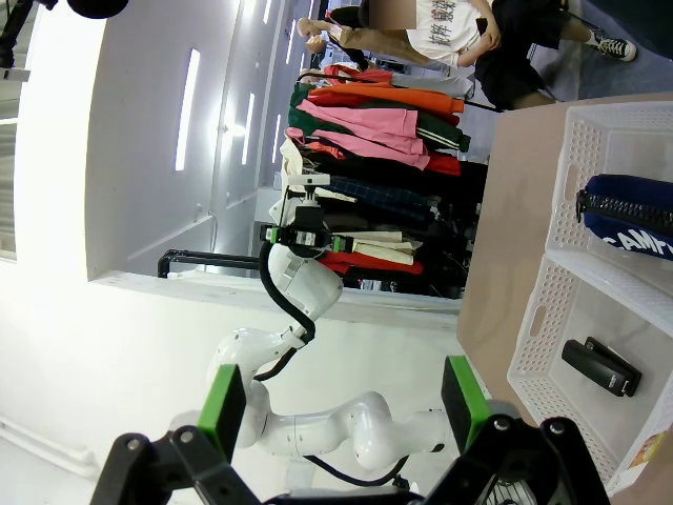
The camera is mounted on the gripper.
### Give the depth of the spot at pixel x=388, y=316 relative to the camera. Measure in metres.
2.05 m.

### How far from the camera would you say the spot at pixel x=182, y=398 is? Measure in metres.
1.90 m.

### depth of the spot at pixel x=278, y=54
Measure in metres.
5.08 m.

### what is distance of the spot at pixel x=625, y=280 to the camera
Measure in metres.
0.37 m.

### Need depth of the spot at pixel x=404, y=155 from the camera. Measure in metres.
1.72 m.

